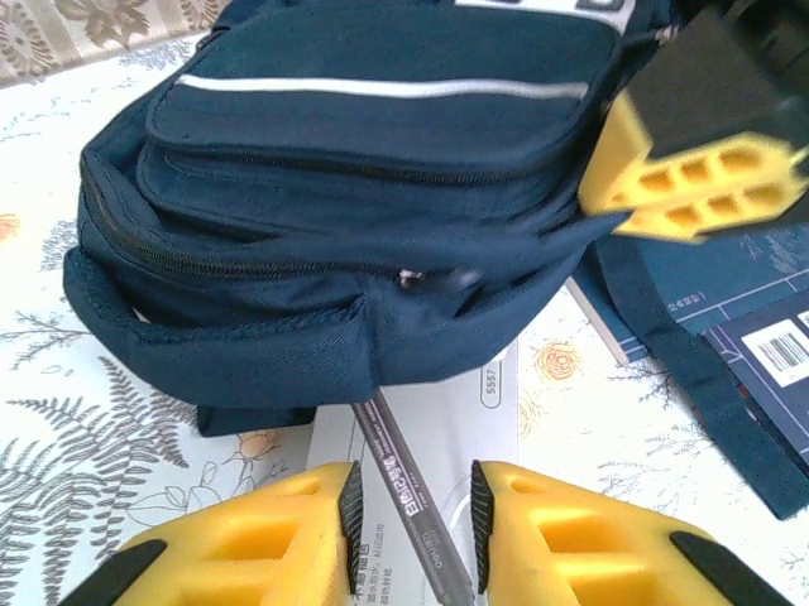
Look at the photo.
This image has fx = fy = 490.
To carry something from the white packet at x=499, y=380 over to the blue book at x=774, y=345, which direction in the camera image does the arm travel, right or left? right
If air were blown at the blue book at x=774, y=345 from the outside inward toward the photo's middle, which way would the blue book at x=774, y=345 be pushed, left or right? left
